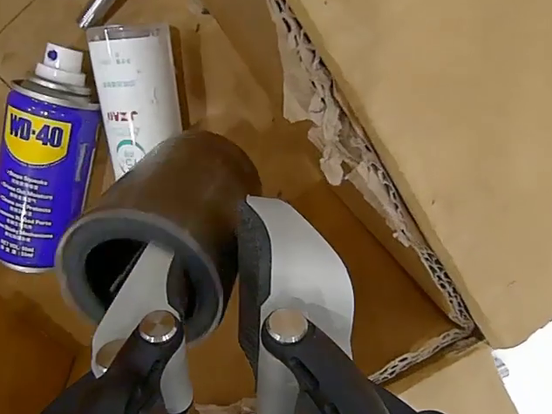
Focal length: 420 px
Facing the lens head-on, would the cardboard box near column 489, row 21 be off to your right or left?
Answer: Left
Using a camera frame where z increases straight out from the lens, is the z value of the cylinder near column 179, row 200 larger than that of the white bottle near column 132, row 59?
Answer: No
If the items were listed from top to bottom as they appear in the image, would the cylinder near column 179, row 200 come before the white bottle near column 132, row 59?
Answer: No
If the gripper traveled in a straight line from the camera to each object, which trip would be shorter, the white bottle near column 132, row 59 or the cylinder near column 179, row 200?
Answer: The cylinder
